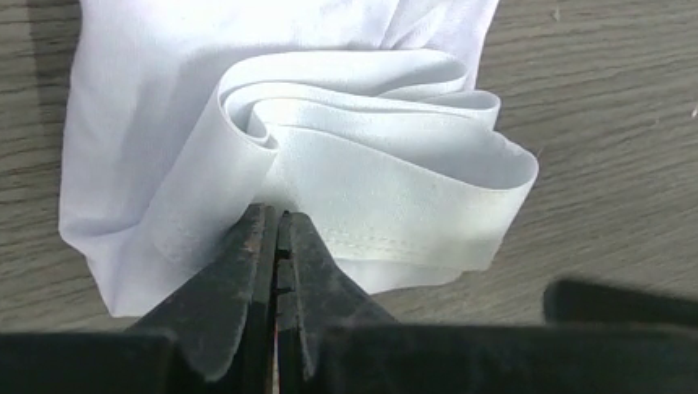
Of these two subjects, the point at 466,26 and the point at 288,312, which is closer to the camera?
the point at 288,312

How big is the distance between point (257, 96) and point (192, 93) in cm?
1.2

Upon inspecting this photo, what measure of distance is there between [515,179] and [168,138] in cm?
8.1

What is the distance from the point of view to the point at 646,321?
0.14 meters

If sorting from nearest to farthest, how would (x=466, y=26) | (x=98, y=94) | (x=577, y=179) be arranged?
(x=98, y=94) → (x=466, y=26) → (x=577, y=179)

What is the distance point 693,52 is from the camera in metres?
0.23

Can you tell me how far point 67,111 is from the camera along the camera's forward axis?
0.13 metres

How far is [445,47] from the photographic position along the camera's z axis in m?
0.16

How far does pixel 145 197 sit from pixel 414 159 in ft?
0.20

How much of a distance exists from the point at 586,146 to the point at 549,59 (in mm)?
35

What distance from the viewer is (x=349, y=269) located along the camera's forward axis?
164mm

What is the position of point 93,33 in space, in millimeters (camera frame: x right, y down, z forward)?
(-45, -29, 119)

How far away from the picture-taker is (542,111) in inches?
8.01

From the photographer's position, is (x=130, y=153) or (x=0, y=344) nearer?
(x=0, y=344)

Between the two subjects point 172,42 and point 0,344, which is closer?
point 0,344

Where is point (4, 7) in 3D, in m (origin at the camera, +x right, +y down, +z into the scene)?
(-0.063, -0.034, 0.120)

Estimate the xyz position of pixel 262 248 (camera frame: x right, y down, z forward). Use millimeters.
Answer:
(-15, 9, 118)

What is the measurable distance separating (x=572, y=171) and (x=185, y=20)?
139 millimetres

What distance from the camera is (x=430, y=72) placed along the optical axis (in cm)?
15.6

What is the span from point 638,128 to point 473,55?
0.303 ft

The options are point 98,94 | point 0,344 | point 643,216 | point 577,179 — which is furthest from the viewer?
point 643,216

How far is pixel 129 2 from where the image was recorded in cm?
11.7

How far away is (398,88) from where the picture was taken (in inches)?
6.11
